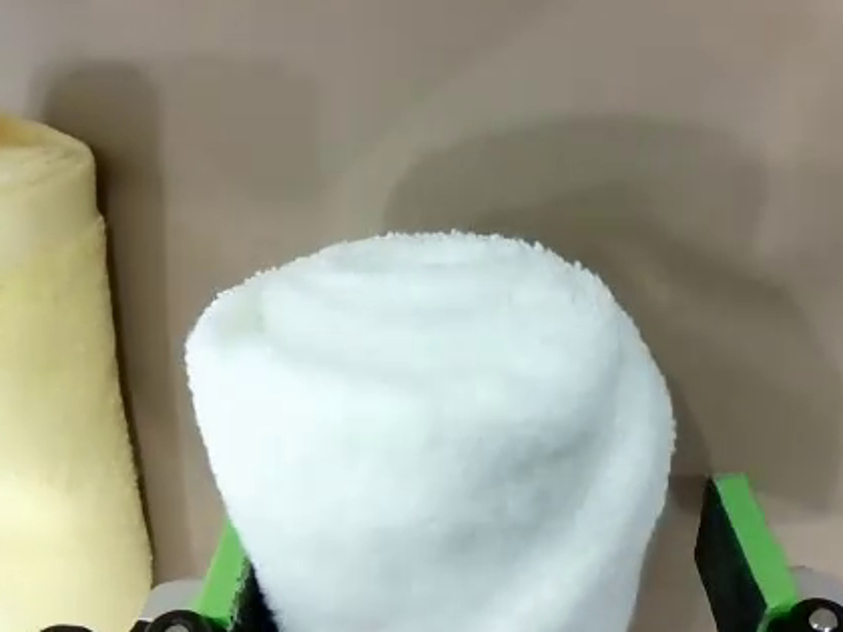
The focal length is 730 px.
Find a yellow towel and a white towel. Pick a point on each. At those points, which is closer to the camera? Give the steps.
Yellow towel: at (7, 366), depth ~ 17.2 cm
White towel: at (438, 464), depth ~ 9.3 cm
Comparison: 9.3 < 17.2
Closer to the camera: white towel
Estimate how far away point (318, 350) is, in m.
0.099
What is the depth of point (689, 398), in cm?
15.2
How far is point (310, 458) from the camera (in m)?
0.094
